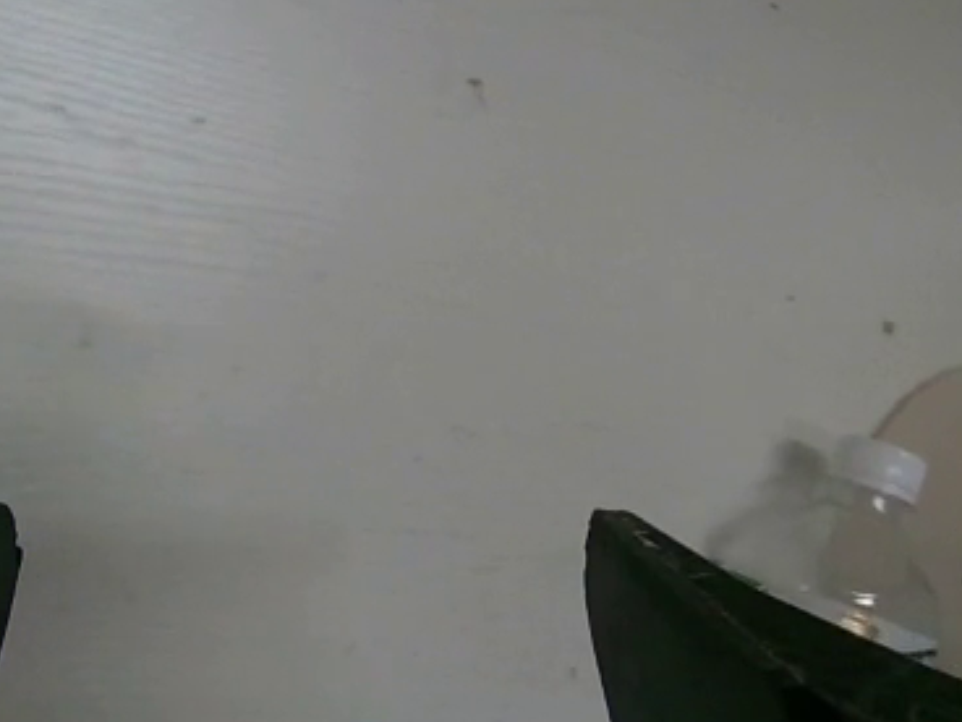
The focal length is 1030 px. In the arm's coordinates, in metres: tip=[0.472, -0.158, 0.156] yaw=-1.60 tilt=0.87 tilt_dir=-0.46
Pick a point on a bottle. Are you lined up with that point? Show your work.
Bottle: at (829, 550)
Where the gripper would land if it went straight down: (82, 424)
Gap right in the image: about 0.238 m
Gap up in the image: about -0.051 m
Image right, in the arm's axes = (cos(yaw), sin(yaw)) = (cos(-1.60), sin(-1.60)) = (-0.029, -1.000)
Image up, in the arm's axes = (-sin(yaw), cos(yaw)) = (1.000, -0.029)
Move = gap right * image right + gap up * image up = 0.238 * (-0.029, -1.000) + (-0.051) * (1.000, -0.029) = (-0.058, -0.237) m
New position = tip + move = (0.472, -0.158) + (-0.058, -0.237) = (0.414, -0.395) m
Distance to move = sqrt((-0.058)^2 + (-0.237)^2) = 0.244 m
Lined up (within 0.02 m)? 0.244 >= 0.02, so no
